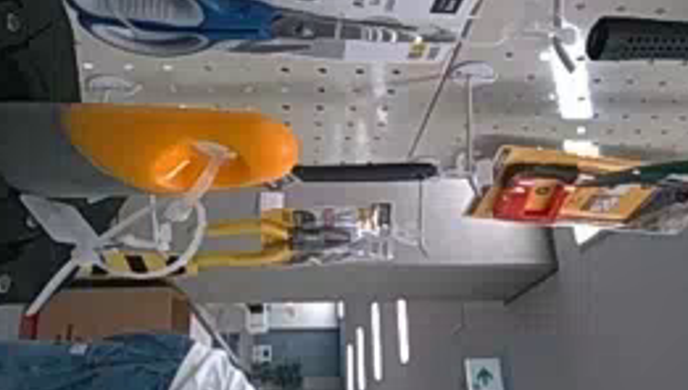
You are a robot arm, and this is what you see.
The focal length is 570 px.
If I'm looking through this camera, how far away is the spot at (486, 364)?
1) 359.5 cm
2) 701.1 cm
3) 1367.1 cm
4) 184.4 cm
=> 1
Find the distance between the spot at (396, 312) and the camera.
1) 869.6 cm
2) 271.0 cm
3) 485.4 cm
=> 3
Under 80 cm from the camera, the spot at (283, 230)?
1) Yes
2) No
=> 1
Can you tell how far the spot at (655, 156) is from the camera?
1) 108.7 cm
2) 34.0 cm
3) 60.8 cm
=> 3
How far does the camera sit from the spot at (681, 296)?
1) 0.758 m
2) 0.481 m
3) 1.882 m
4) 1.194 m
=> 3
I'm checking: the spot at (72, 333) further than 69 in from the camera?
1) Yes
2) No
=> 1
